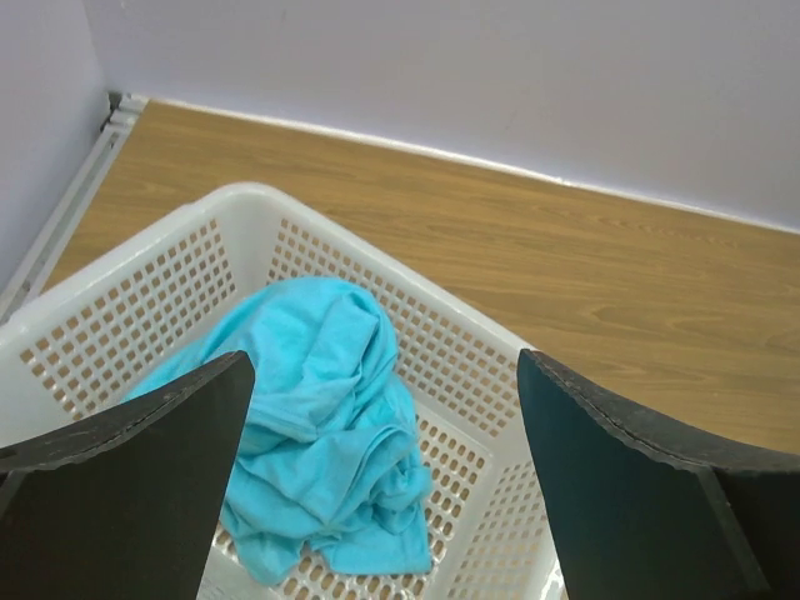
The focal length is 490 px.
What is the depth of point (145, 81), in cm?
59.0
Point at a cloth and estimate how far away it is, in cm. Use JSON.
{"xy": [329, 474], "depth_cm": 30.3}
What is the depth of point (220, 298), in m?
0.419
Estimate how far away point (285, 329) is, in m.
0.350
